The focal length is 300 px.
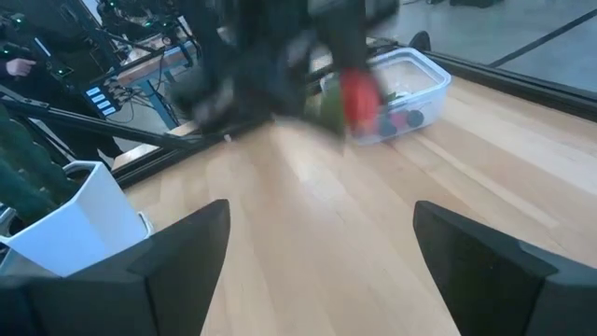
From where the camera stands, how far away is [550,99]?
39.7cm

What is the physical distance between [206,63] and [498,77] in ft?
1.52

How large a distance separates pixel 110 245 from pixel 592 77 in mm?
2384

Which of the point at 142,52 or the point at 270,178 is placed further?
the point at 142,52

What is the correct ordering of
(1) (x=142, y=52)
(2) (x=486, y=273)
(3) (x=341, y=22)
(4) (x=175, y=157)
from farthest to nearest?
1. (1) (x=142, y=52)
2. (4) (x=175, y=157)
3. (3) (x=341, y=22)
4. (2) (x=486, y=273)

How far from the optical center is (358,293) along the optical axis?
296 mm

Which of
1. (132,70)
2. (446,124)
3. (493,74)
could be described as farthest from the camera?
(132,70)

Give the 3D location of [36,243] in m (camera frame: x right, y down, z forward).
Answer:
(-0.297, 0.087, 0.337)

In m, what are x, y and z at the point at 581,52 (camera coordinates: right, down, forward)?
(1.784, -0.716, 1.881)

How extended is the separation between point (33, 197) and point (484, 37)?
9.937 feet

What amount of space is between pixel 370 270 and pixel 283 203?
0.17m

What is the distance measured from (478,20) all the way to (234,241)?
326.6 centimetres

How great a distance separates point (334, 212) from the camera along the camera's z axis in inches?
15.27

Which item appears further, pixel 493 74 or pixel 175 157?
pixel 175 157

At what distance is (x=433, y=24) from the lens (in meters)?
3.05

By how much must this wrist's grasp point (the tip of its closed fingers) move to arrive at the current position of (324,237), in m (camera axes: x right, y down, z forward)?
(0.020, 0.067, 0.253)

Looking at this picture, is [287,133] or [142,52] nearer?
[287,133]

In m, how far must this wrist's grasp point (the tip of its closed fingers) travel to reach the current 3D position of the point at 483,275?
0.05

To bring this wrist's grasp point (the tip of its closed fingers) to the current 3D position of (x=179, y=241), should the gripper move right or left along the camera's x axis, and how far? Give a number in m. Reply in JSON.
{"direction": "left", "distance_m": 0.039}

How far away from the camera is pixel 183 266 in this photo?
0.232ft

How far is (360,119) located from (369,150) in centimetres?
29.5

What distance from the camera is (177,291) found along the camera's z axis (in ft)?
0.23

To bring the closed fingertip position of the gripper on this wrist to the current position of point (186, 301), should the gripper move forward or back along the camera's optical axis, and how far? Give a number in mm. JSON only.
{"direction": "back", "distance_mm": 36}

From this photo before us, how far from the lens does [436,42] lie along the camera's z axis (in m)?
2.71

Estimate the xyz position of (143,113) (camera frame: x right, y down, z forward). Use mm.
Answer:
(-1105, -377, 2129)

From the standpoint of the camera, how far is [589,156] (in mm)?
324

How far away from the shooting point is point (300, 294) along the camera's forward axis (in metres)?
0.32
